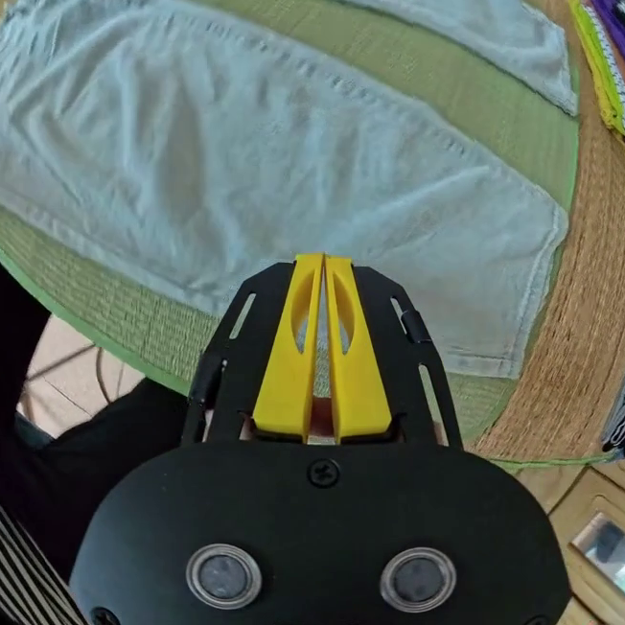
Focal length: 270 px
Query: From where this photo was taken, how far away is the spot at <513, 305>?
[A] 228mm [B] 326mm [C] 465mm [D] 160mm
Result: A
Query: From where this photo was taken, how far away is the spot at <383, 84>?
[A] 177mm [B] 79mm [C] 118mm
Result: A
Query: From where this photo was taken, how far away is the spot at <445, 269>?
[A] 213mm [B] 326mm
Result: A
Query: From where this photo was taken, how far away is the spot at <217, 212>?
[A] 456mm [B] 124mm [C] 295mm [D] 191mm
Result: D
